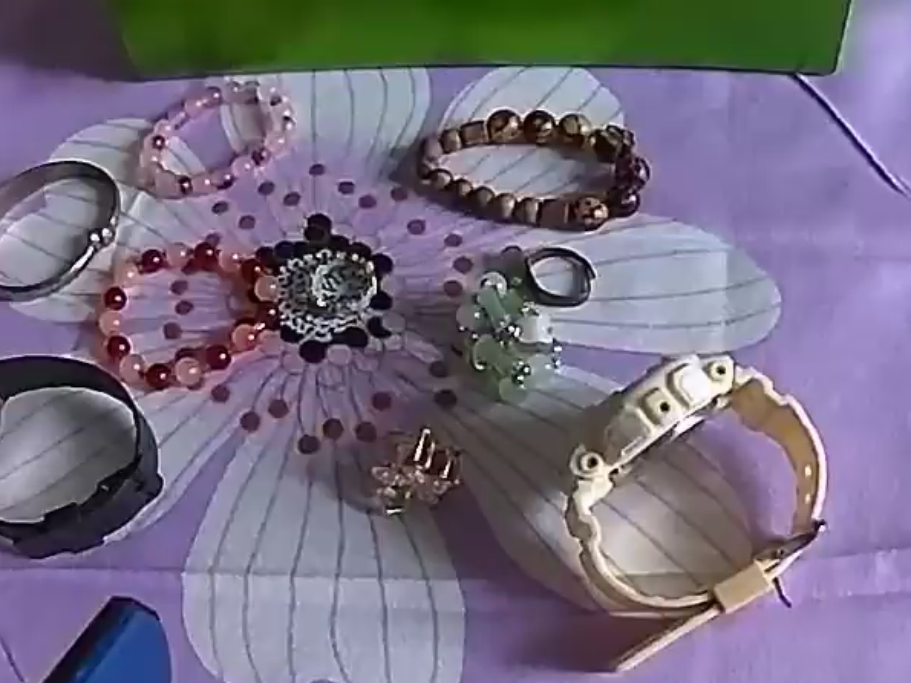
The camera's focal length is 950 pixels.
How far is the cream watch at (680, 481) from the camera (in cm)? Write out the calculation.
Actual size ≈ 5.7 cm
Edges: (631, 386), (745, 606)
Size in the image = √((745 − 631)² + (606 − 386)²) = 248 px
Depth = focal length × actual size / size in the image = 950 × 5.7 / 248 = 21.8 cm
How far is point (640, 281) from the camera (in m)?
0.283
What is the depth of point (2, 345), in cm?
27.1
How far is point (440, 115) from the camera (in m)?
0.325
